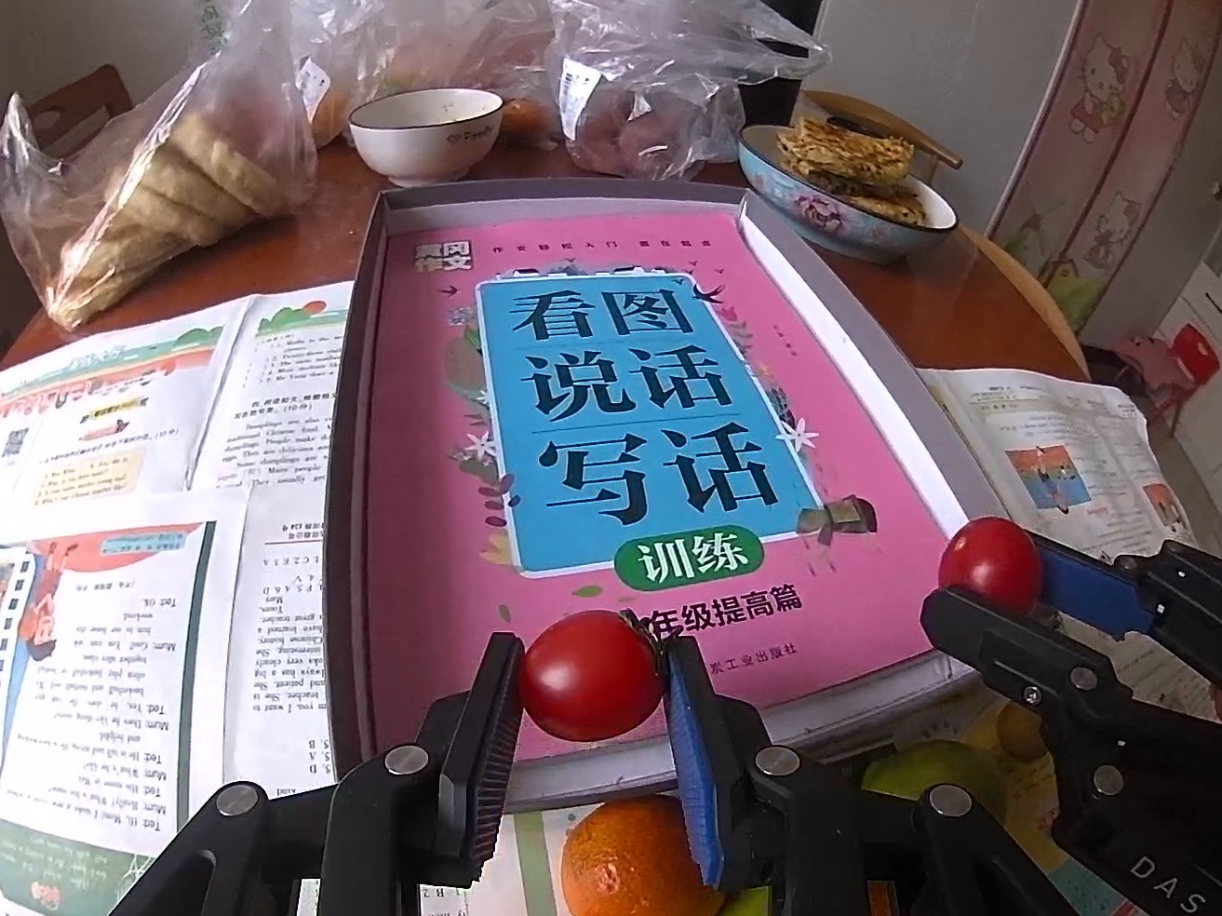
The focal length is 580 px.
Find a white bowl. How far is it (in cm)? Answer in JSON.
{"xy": [422, 137], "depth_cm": 30.6}
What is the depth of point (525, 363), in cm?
23.4
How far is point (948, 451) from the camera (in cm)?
20.1
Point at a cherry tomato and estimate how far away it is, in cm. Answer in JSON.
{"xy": [587, 682], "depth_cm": 10.2}
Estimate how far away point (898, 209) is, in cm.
34.1
